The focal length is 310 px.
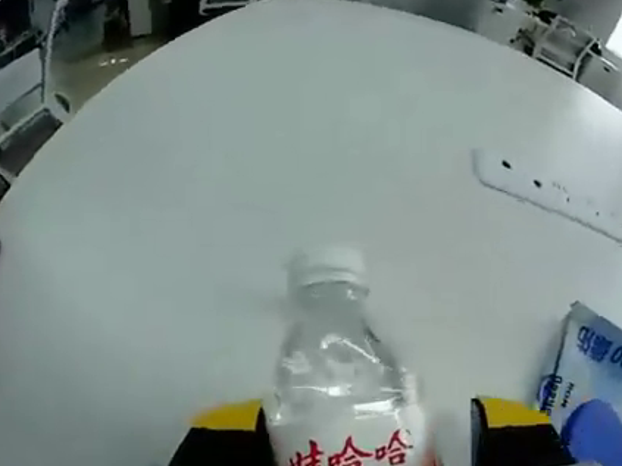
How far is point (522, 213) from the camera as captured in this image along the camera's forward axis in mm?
193

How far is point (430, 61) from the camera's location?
36.2 cm

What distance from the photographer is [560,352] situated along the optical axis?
0.381 ft

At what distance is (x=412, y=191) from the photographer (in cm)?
20.0

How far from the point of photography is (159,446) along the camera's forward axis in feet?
0.348

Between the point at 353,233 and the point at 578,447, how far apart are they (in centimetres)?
17.7

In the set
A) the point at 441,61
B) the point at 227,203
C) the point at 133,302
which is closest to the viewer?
the point at 133,302

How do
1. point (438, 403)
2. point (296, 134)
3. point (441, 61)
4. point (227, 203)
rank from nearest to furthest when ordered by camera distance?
point (438, 403) → point (227, 203) → point (296, 134) → point (441, 61)

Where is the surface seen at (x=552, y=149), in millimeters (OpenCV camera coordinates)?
(257, -102, 257)

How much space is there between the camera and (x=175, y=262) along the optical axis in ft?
0.539

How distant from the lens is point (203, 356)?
13.4 centimetres

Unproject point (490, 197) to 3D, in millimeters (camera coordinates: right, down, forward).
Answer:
(130, -29, 201)

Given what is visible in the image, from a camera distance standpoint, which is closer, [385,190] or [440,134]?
[385,190]

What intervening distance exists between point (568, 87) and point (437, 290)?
0.651m

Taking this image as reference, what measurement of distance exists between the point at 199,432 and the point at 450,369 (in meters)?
0.116

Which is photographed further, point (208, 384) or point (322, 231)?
point (322, 231)

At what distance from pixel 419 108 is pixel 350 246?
7.14 inches

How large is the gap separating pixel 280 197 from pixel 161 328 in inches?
4.08

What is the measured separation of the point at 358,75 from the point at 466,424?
32.8 cm

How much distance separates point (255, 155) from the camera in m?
0.218

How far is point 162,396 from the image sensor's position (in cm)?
12.1

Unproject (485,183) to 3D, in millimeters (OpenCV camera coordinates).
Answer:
(133, -42, 211)
